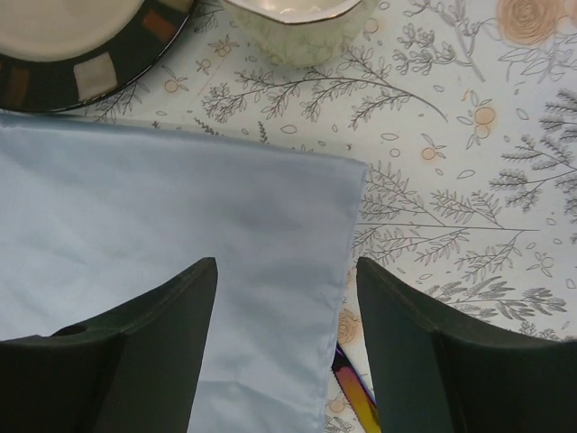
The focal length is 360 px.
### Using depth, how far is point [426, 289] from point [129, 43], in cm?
Roughly 25.4cm

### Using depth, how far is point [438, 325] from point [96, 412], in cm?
Roughly 7.0cm

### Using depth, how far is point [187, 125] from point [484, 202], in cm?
Roughly 20.8cm

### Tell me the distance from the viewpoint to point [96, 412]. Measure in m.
Roughly 0.062m

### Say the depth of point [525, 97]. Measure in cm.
Roughly 22.6cm

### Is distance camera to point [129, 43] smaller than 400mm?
Yes

